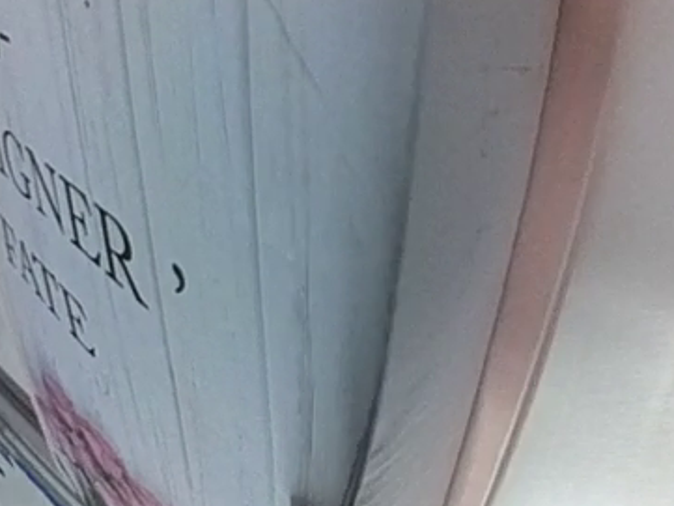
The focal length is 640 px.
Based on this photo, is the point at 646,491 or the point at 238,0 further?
the point at 646,491

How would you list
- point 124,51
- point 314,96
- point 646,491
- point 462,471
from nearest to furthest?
point 314,96, point 124,51, point 646,491, point 462,471

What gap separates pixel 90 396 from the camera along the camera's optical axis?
0.154m

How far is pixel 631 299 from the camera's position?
0.333 ft

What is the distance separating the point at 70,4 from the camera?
0.090 m

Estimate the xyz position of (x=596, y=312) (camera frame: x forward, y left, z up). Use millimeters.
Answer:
(107, -46, -11)

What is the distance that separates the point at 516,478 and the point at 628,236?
6.6 cm

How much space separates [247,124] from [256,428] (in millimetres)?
48

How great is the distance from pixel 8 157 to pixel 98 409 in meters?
0.067

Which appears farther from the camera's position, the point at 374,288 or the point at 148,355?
the point at 148,355

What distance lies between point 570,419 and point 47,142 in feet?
0.379

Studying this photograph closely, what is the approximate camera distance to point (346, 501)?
3.32 inches

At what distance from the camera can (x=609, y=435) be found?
0.377 feet

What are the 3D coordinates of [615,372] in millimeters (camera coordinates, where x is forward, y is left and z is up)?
(109, -51, -22)

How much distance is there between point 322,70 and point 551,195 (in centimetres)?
5.8

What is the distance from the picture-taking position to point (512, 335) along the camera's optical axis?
0.121 metres

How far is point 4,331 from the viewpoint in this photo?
14.21 inches

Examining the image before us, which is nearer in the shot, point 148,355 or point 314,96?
point 314,96

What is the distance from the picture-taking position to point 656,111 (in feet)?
0.284

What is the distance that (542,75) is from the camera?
0.092 metres

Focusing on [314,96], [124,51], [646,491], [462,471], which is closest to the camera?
[314,96]

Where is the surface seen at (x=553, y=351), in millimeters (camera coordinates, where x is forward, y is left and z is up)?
(116, -41, -19)

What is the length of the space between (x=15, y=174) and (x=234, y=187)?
3.29 inches
